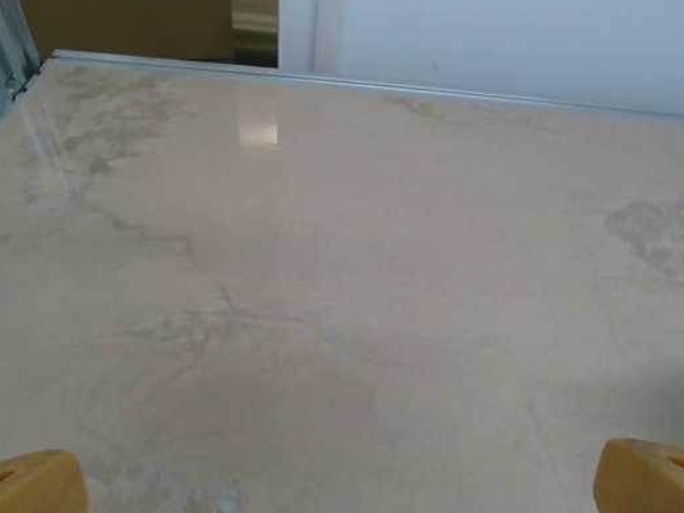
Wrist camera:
Prompt: camera to point [313, 125] distance pls
Round it. Write numbers in words.
Response: Forty-two centimetres

Prompt: Can you measure point [465, 231] to point [573, 16]? Round it. Write numbers in words.
Response: Twenty-nine centimetres

Prompt: What's the depth to point [294, 109]? Round it. Write numbers in words.
Response: Forty-three centimetres

